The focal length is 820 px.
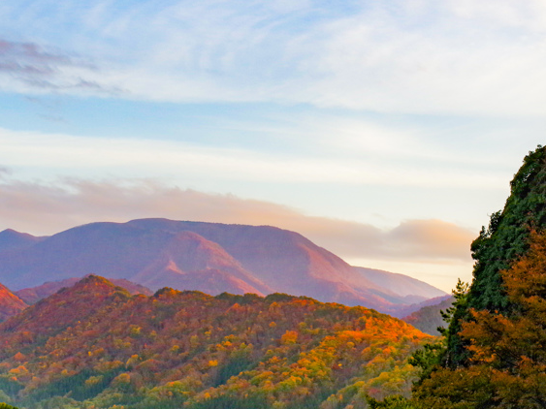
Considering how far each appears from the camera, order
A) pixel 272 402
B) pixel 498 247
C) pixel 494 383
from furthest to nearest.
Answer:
pixel 272 402 → pixel 498 247 → pixel 494 383

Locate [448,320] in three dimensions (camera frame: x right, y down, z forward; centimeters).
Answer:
(663, 437, 3133)

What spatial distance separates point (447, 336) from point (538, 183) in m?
6.19

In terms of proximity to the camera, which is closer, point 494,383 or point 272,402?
point 494,383

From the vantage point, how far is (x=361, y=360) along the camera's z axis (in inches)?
2998

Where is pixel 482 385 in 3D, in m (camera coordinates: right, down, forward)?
(5.96, 5.14, 23.64)

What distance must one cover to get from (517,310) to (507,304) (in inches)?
16.0

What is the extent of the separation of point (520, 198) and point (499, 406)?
8571 millimetres

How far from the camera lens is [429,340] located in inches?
2323

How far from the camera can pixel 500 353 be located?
80.0 ft

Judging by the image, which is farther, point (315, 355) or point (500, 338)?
point (315, 355)

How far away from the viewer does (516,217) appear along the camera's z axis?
2810 centimetres

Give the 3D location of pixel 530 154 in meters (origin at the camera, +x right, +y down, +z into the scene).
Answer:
(9.14, -1.78, 29.27)

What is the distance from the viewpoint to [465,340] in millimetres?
27448

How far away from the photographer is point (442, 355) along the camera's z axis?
96.2 feet

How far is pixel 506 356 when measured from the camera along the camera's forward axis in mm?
24440

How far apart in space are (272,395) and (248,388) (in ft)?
12.7

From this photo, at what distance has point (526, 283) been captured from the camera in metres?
24.3

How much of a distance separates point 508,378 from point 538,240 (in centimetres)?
546

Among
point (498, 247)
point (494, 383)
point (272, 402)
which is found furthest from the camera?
point (272, 402)

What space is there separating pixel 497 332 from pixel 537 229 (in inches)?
176

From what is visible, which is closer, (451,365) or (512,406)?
(512,406)

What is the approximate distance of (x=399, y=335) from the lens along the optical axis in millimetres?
79812
